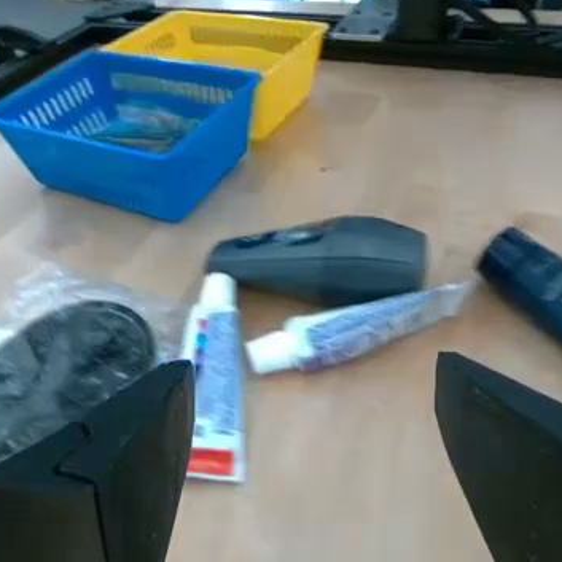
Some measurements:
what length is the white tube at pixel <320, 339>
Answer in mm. I'd say 105 millimetres.
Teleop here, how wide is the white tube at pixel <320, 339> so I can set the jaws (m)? Just about 0.021 metres.
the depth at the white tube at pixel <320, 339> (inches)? Roughly 9.1 inches from the viewpoint.
